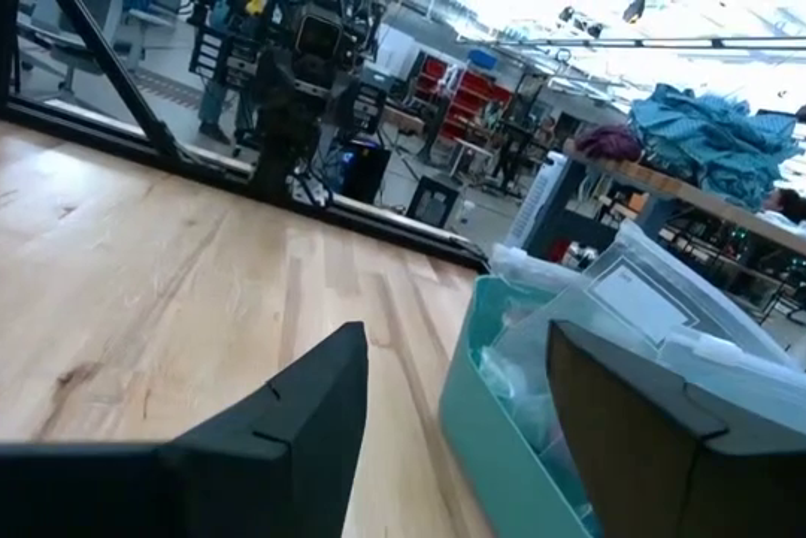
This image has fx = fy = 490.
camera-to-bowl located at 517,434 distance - 12 inches
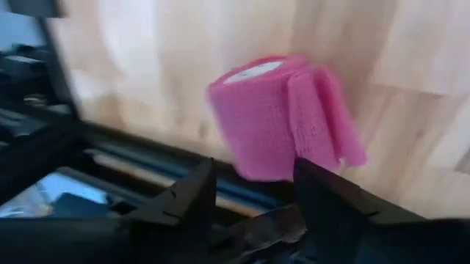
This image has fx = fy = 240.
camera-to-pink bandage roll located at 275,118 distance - 4 inches
